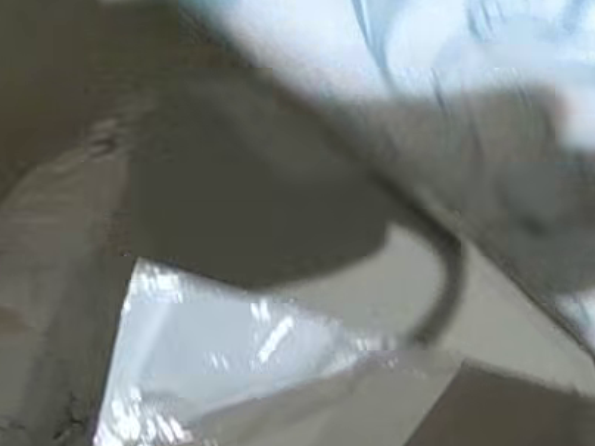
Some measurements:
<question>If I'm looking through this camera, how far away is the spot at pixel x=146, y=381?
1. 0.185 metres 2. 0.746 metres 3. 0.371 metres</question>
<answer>3</answer>
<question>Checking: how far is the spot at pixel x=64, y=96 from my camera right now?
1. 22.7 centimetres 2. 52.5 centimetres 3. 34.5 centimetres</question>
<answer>3</answer>
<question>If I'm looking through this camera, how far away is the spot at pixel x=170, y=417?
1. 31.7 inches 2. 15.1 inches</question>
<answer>2</answer>
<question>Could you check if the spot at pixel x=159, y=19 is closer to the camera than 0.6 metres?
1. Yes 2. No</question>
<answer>1</answer>
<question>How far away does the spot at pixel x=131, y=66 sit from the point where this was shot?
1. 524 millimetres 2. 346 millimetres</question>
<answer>2</answer>
